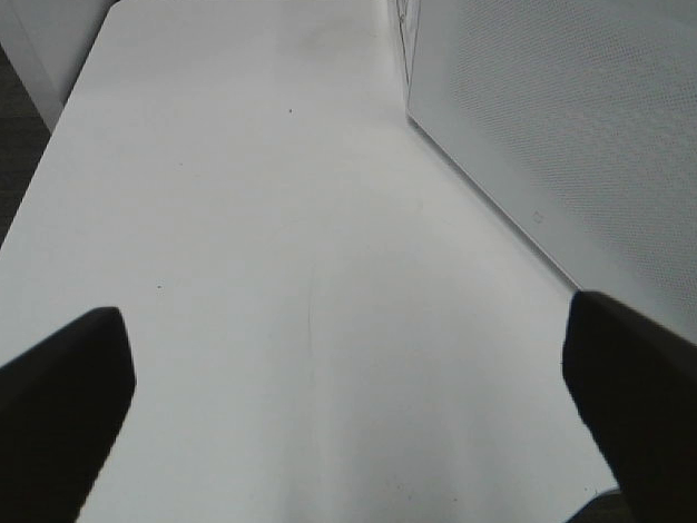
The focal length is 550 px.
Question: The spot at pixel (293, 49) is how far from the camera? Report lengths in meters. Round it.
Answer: It's 0.63 m away.

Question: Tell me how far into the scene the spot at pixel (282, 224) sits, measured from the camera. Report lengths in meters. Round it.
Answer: The depth is 0.47 m.

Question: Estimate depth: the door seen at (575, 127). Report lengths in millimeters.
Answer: Maybe 353 mm.

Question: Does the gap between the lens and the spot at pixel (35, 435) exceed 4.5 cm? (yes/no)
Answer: yes

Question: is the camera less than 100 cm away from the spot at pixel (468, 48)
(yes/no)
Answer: yes

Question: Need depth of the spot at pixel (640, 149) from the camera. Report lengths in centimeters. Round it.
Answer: 31 cm.

